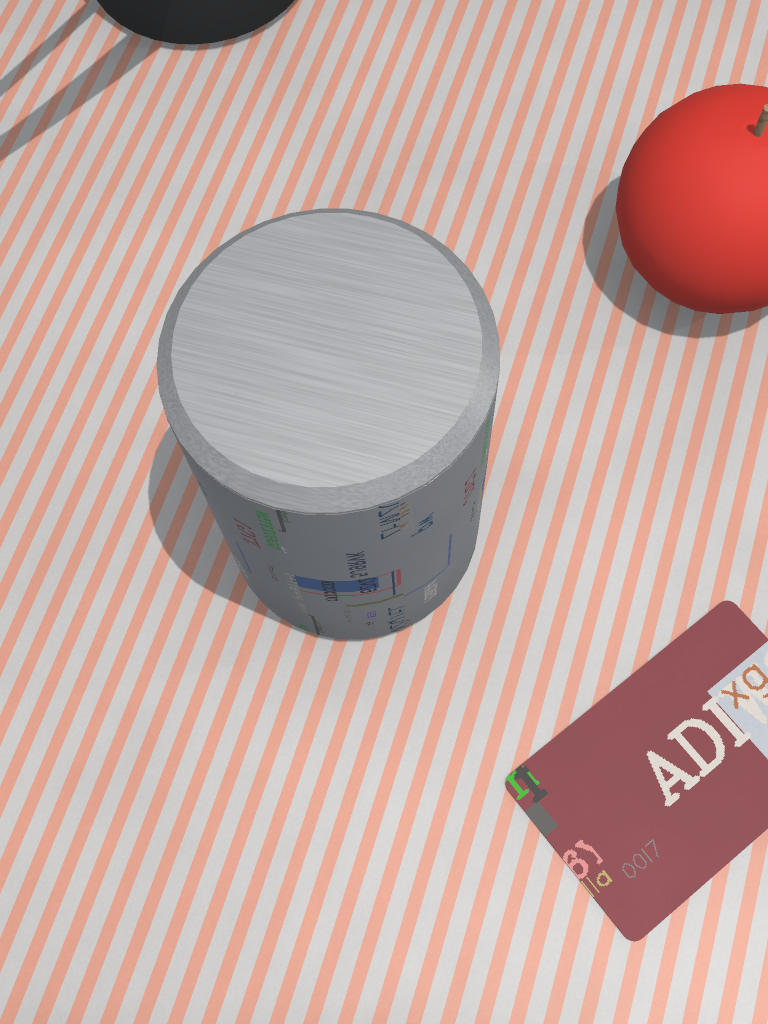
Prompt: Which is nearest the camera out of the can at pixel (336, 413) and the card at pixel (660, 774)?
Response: can

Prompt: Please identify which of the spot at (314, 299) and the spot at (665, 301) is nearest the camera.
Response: spot at (314, 299)

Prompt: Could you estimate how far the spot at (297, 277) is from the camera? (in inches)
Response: 9.7

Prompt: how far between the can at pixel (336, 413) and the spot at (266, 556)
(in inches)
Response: 2.0

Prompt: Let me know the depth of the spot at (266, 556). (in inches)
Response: 10.6

